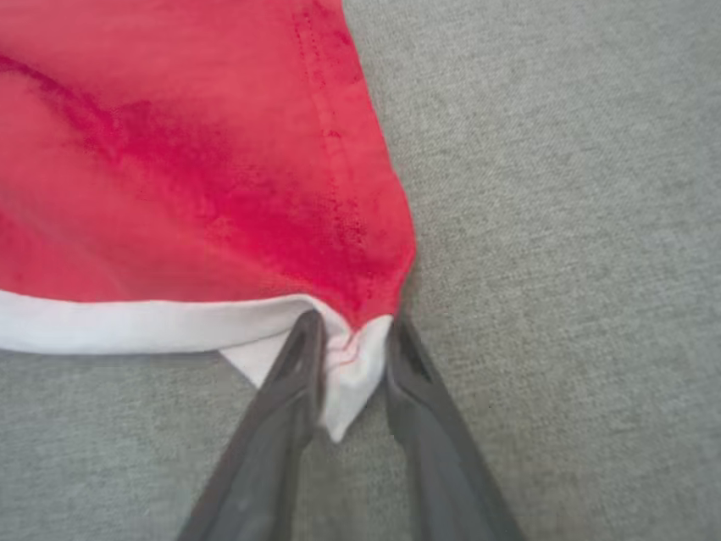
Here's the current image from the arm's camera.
What's the distance from my viewpoint to the point at <480, 30> in millimeters? Number only.
146
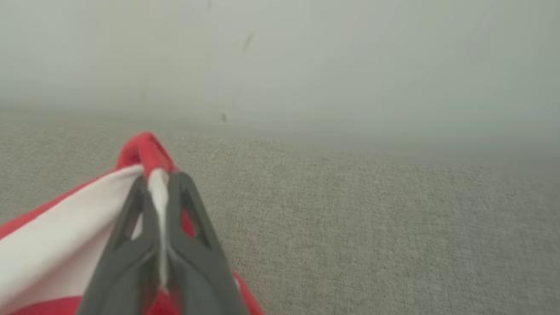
What's the distance from my viewpoint to the point at <391, 233> in millimeters? Number only.
221
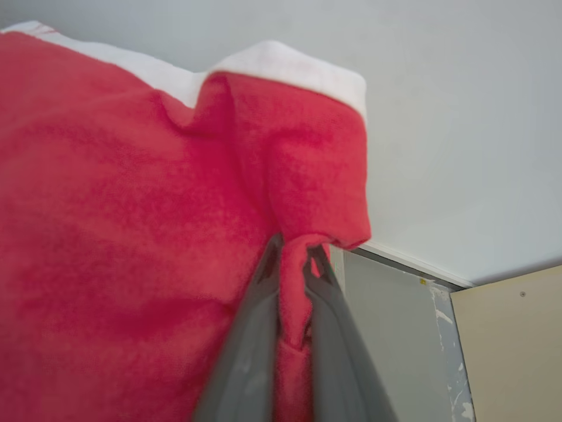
What's the distance from my viewpoint to the point at <171, 48> in millimeters? Number only.
350
